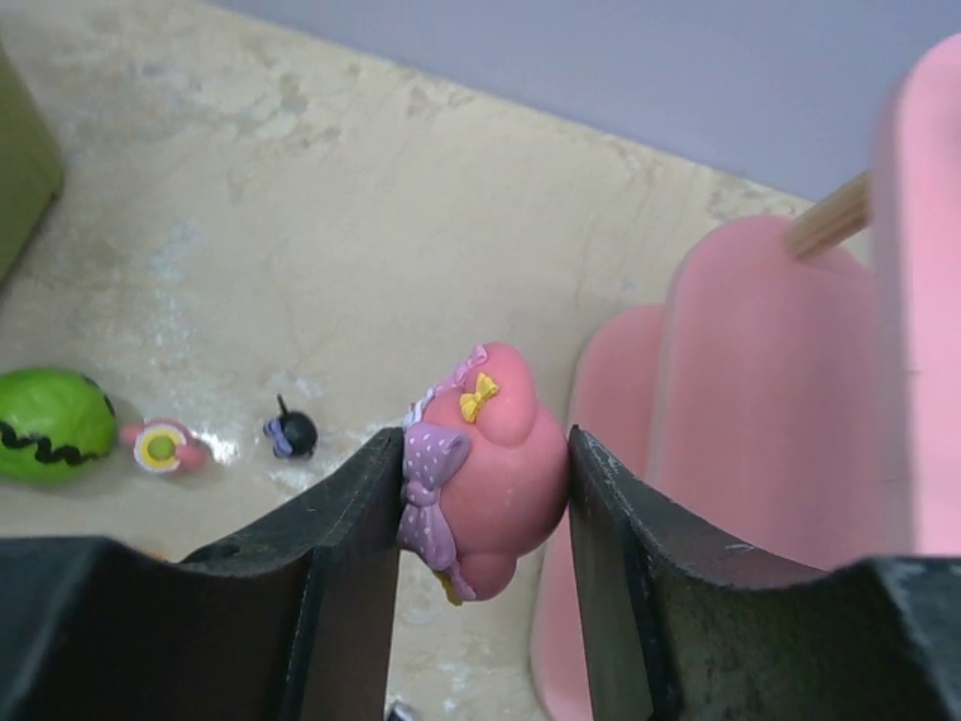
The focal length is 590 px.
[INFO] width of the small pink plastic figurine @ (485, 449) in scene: 4.5 cm
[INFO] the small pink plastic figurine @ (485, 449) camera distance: 12.9 cm
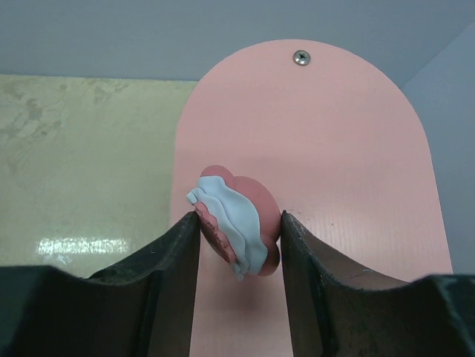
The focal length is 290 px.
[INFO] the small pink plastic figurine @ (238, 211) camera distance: 12.0 cm
